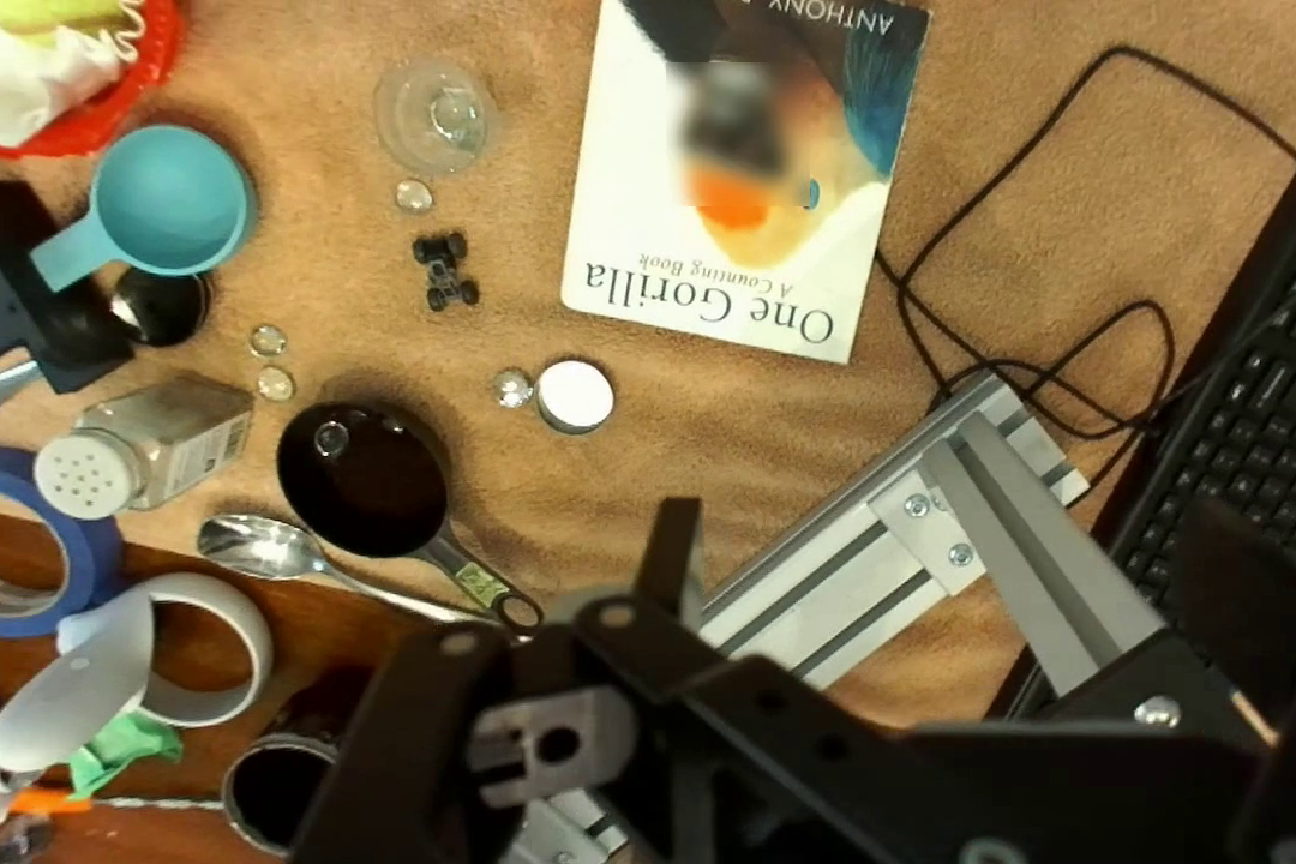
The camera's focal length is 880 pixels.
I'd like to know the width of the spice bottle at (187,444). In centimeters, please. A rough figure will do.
Approximately 6 cm.

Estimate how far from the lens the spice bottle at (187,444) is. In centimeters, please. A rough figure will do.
Approximately 43 cm.

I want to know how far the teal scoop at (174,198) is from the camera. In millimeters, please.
Approximately 454 mm.

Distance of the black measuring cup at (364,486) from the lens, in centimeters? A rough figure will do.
Approximately 51 cm.

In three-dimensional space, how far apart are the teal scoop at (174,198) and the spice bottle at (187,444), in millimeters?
Approximately 130 mm.

